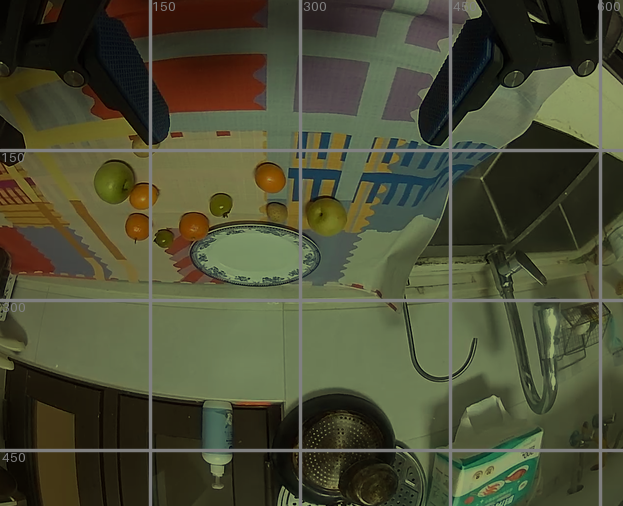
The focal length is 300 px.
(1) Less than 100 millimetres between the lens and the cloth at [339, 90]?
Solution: no
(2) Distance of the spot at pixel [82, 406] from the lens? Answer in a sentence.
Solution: Relative to the camera, the spot at pixel [82, 406] sits at a depth of 474 millimetres.
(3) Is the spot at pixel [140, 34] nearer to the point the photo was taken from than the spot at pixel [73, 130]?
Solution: yes
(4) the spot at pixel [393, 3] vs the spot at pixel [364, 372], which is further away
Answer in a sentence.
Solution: When the spot at pixel [393, 3] and the spot at pixel [364, 372] are compared by camera distance, the farther is the spot at pixel [364, 372].
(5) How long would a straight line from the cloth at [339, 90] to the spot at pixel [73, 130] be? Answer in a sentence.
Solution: A string stretched from the cloth at [339, 90] to the spot at pixel [73, 130] would measure 283 millimetres.
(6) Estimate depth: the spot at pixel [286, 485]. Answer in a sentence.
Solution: The spot at pixel [286, 485] lies at roughly 415 millimetres from the camera.
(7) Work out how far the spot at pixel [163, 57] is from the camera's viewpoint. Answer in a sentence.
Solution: The spot at pixel [163, 57] lies at roughly 188 millimetres from the camera.
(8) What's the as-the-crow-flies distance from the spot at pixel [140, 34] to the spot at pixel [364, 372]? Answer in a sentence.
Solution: The distance separating the spot at pixel [140, 34] and the spot at pixel [364, 372] is roughly 610 millimetres.
